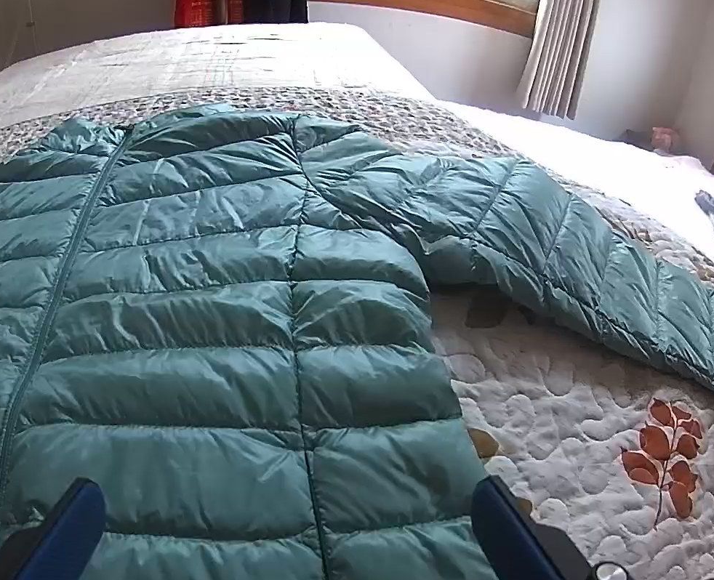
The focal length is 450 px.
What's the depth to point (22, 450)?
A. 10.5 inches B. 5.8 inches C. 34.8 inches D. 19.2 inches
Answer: B
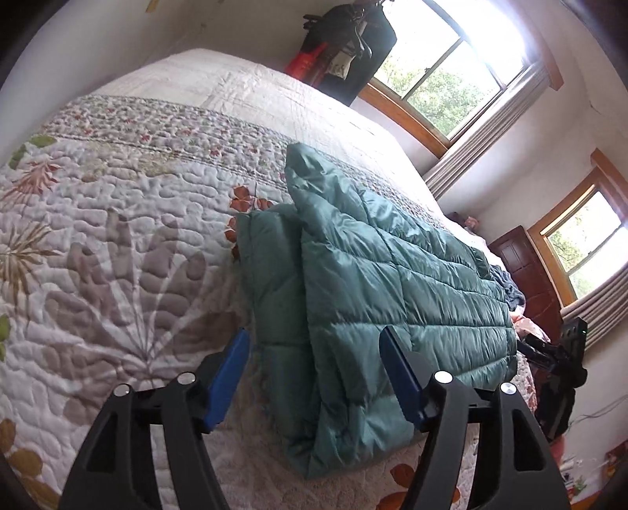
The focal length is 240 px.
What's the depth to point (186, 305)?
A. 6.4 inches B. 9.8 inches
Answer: A
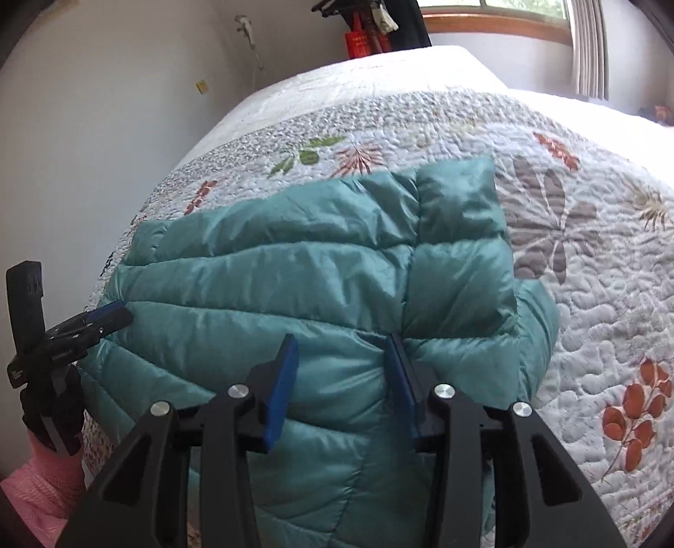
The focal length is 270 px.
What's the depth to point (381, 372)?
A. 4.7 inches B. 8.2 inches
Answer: A
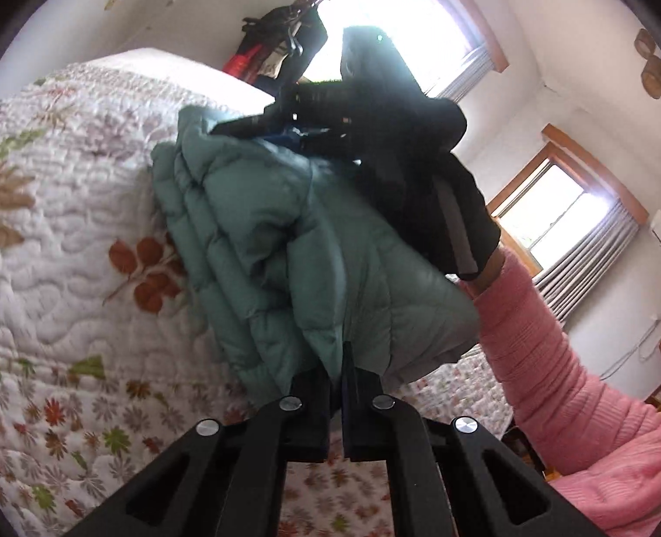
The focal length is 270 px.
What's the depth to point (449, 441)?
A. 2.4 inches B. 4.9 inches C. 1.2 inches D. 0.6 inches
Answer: A
